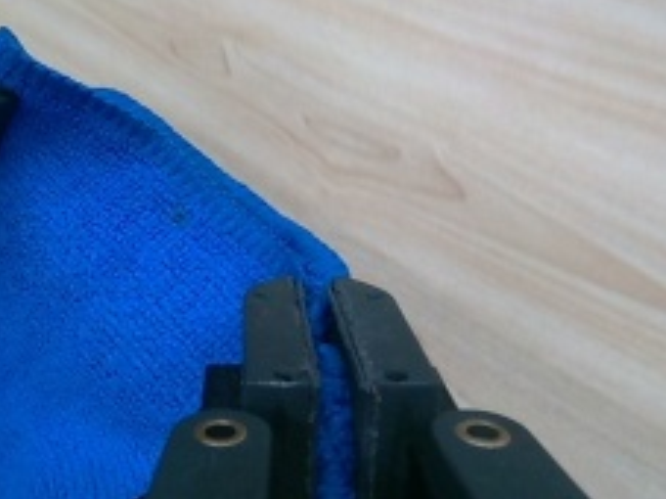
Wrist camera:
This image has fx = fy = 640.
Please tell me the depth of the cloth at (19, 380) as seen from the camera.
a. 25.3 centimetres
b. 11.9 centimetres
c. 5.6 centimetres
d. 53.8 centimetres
b. 11.9 centimetres
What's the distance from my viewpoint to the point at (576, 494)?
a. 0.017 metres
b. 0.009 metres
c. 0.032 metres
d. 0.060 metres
d. 0.060 metres
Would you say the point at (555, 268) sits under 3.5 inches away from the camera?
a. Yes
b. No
b. No
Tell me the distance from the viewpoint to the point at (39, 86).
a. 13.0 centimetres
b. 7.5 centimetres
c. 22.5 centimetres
a. 13.0 centimetres
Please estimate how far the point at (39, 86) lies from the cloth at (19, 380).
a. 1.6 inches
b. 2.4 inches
b. 2.4 inches
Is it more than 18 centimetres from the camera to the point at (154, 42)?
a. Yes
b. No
a. Yes
